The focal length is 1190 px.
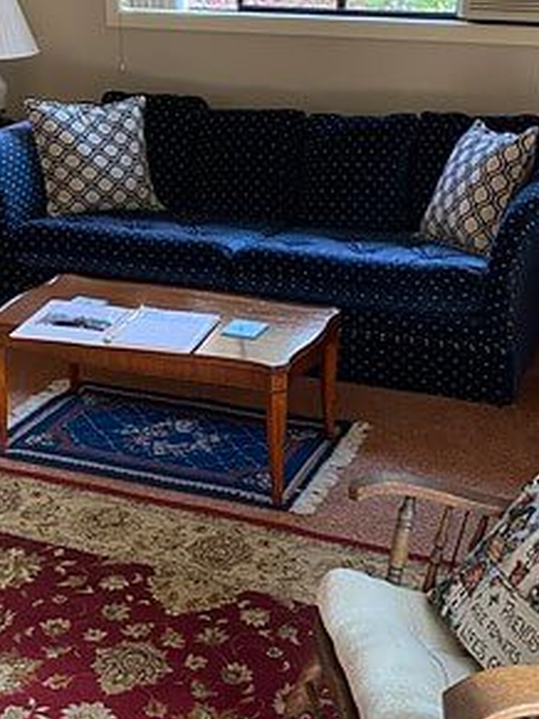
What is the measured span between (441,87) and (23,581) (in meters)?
2.72

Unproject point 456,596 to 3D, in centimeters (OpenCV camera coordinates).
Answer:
(35, 44, 222)

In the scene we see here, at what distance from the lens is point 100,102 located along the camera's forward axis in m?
5.15

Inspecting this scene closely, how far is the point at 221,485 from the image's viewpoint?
3.54 meters

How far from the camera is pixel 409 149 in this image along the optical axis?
15.0 feet

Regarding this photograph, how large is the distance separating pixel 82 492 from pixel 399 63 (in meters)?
2.31

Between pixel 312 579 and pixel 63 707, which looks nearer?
pixel 63 707

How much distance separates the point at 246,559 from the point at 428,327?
4.22 feet

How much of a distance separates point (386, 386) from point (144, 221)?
3.81 feet

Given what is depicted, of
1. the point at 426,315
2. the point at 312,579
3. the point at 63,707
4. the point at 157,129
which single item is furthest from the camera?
the point at 157,129

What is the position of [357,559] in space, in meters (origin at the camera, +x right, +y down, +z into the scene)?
(0.23, 0.53, 3.15)

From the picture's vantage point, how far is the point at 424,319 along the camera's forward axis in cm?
408

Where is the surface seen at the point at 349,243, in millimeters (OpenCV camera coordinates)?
(290, -420, 4329)

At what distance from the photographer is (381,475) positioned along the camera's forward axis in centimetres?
237

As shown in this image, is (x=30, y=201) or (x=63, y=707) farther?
(x=30, y=201)

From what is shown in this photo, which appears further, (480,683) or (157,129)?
(157,129)

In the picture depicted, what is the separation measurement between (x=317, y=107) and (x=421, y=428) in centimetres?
168

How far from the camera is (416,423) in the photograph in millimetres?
3973

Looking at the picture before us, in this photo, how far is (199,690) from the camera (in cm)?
265

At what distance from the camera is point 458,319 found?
404 cm

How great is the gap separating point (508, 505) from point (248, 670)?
2.59 feet

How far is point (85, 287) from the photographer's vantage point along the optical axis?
13.0ft

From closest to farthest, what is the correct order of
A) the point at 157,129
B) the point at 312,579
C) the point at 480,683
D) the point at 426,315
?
the point at 480,683
the point at 312,579
the point at 426,315
the point at 157,129
